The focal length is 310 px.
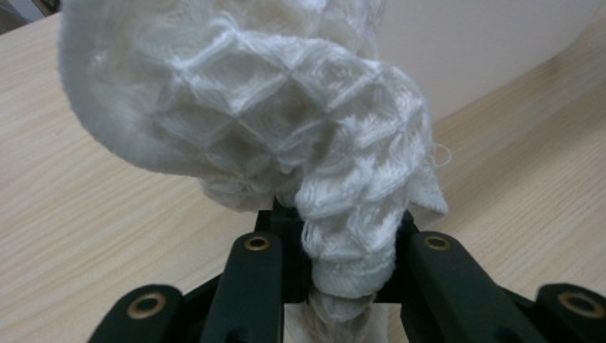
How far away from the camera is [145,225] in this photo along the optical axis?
0.186 m

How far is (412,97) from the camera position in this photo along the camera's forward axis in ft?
0.238

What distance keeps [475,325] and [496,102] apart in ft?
0.648

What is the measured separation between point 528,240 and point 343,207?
137 millimetres

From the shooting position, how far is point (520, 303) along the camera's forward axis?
0.207ft

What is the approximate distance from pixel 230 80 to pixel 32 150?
25.6 centimetres

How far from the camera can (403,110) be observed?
7.1cm

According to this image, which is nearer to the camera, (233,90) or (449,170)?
(233,90)

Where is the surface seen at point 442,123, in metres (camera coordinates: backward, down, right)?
(-0.200, -0.031, 0.090)

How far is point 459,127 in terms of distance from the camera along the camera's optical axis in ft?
0.645

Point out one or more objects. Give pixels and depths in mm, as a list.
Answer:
- wooden table (79, 215): 195 mm
- cloth (286, 107): 65 mm

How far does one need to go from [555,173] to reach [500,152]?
0.095 ft

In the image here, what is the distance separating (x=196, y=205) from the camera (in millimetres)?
189

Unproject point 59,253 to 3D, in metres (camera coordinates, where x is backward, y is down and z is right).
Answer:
(-0.182, 0.049, -0.144)

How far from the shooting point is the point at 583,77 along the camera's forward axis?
0.677ft

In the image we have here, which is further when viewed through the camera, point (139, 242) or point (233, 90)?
point (139, 242)

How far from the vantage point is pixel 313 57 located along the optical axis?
63 mm

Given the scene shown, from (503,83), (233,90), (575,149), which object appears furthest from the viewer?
(503,83)
